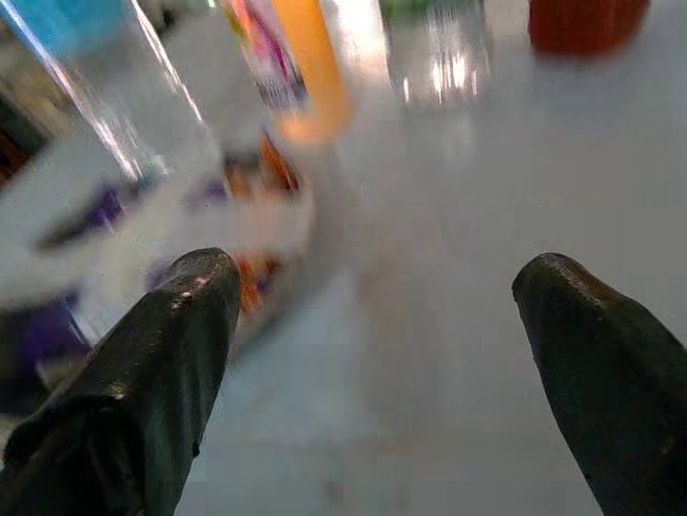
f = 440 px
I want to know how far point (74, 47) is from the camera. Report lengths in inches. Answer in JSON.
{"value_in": 8.6}

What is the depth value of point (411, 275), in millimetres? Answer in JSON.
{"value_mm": 175}

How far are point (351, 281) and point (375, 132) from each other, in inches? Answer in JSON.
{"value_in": 4.8}

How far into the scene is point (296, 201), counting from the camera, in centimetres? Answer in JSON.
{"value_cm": 18.2}

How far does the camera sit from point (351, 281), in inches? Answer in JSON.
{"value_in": 7.2}

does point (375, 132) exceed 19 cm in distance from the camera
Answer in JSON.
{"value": true}

